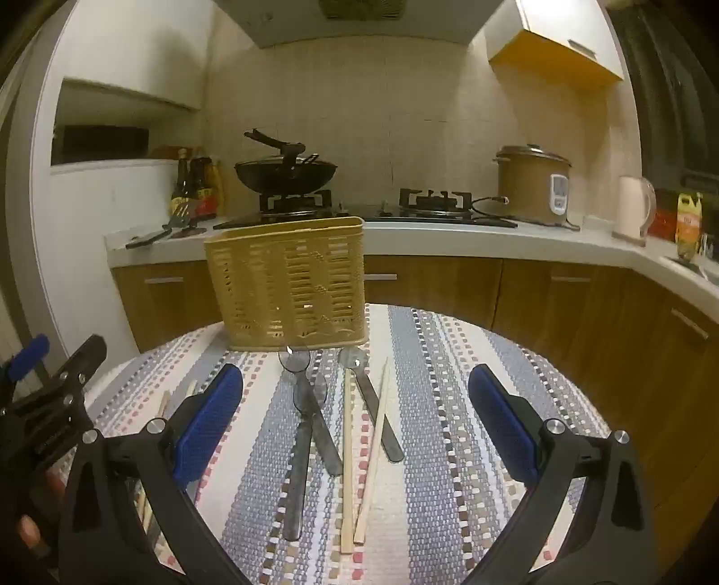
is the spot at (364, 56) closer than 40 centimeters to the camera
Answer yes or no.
No
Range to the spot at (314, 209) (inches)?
29 inches
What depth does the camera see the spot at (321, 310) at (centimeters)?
32 centimeters
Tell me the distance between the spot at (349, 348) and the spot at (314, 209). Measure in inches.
20 inches
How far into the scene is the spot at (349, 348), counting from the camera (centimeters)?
33 centimeters
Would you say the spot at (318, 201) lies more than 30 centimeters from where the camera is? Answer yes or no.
Yes
